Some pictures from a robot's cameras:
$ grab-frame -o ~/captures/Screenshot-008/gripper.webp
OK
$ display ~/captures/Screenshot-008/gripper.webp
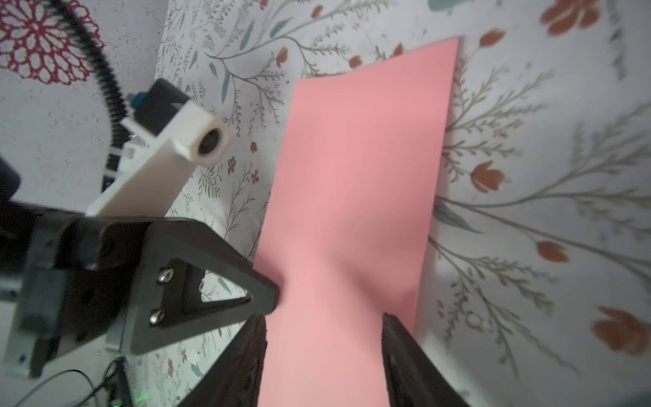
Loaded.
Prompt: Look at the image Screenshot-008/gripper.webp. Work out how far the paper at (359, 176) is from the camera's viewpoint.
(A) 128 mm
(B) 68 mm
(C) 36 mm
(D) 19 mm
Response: A

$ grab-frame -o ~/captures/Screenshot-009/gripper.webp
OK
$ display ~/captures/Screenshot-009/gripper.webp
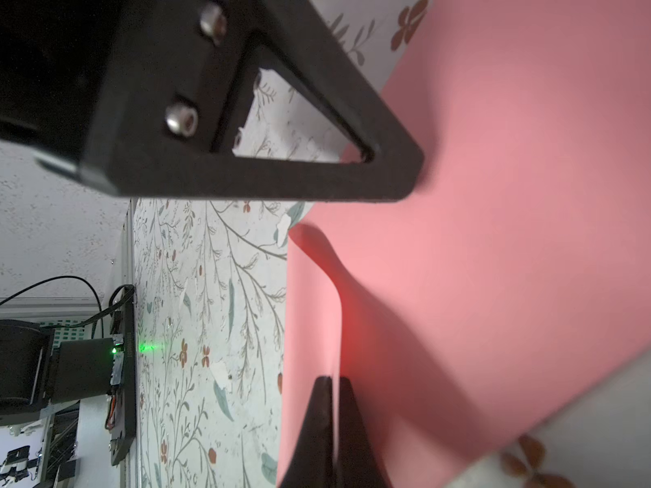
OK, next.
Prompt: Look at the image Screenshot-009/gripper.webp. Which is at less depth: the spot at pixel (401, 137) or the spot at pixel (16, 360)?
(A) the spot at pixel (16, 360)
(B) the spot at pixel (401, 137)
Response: B

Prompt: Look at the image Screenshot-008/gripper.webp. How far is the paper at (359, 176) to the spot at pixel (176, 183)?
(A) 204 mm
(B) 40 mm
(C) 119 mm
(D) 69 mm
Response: C

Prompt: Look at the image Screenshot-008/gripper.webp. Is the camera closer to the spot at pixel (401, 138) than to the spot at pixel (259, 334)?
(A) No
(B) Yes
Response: A

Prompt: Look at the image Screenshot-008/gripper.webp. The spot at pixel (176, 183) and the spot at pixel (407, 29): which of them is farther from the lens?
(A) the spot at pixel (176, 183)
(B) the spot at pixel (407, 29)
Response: A

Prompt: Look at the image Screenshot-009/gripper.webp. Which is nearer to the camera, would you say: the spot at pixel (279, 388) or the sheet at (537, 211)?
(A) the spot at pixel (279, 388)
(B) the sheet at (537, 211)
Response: B

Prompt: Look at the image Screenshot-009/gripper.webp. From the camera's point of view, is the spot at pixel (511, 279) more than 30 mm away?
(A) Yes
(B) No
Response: A

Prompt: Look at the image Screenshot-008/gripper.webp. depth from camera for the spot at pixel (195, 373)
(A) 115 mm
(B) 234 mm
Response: B

